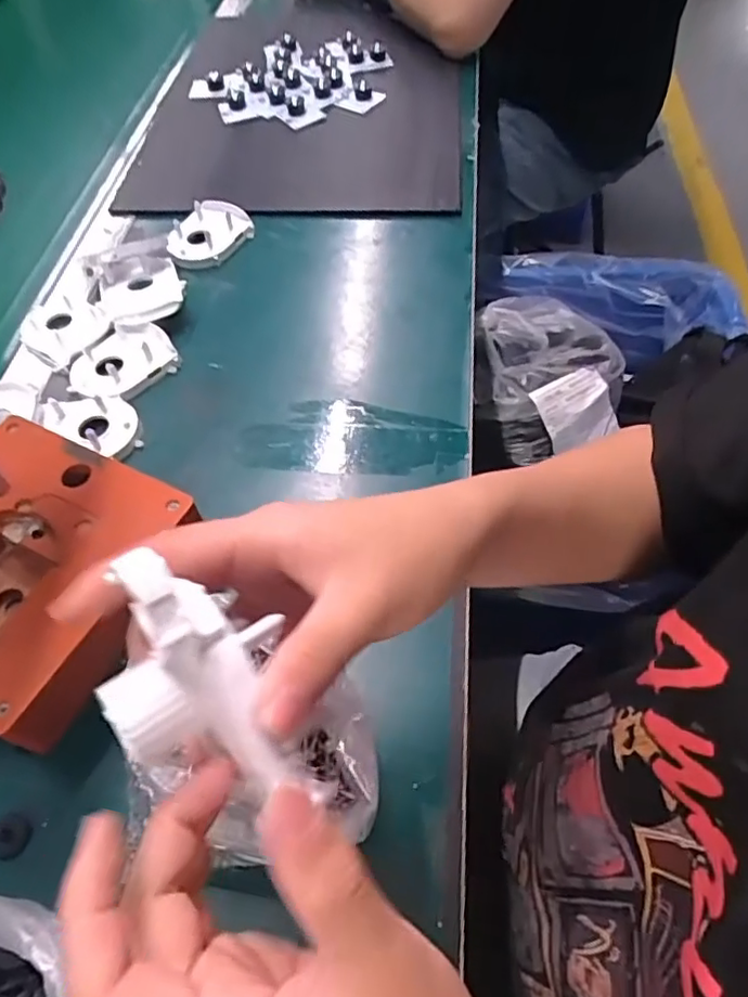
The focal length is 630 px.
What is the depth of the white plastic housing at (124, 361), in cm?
52.2
